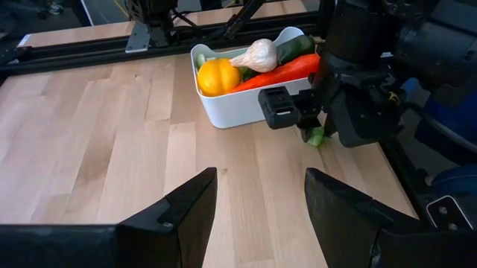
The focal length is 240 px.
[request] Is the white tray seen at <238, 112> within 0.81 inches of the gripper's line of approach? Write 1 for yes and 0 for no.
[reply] 0
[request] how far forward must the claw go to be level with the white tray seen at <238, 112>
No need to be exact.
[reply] 27 centimeters
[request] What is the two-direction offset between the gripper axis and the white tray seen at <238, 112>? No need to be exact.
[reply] left 1 centimeter and down 4 centimeters
